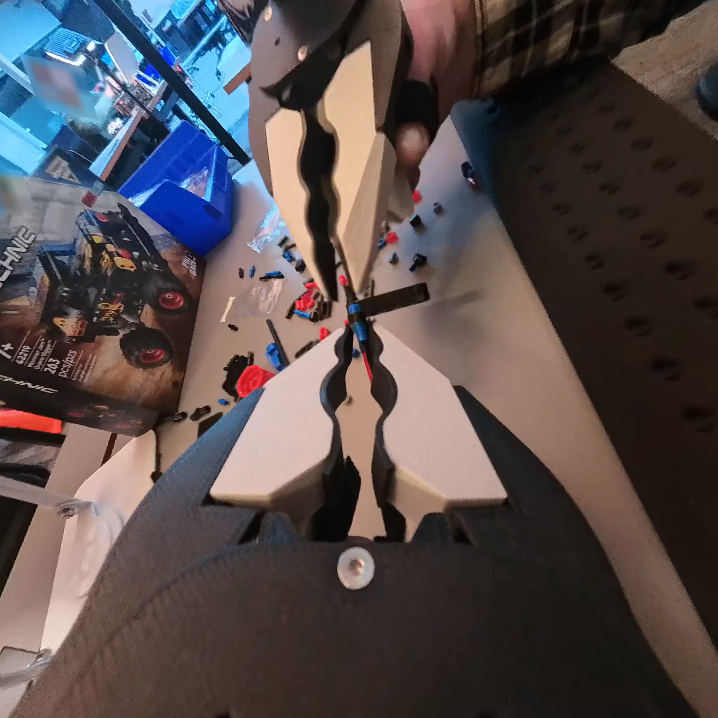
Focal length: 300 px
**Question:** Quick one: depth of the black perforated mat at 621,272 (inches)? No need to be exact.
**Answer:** 6 in.

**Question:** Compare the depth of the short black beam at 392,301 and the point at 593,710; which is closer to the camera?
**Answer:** The point at 593,710.

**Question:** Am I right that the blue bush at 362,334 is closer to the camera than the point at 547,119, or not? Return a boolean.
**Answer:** True

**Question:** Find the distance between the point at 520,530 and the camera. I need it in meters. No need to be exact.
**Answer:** 0.06 m.

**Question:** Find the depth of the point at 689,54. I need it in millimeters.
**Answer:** 919 mm.

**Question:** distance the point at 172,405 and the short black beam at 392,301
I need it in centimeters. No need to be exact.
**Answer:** 31 cm.

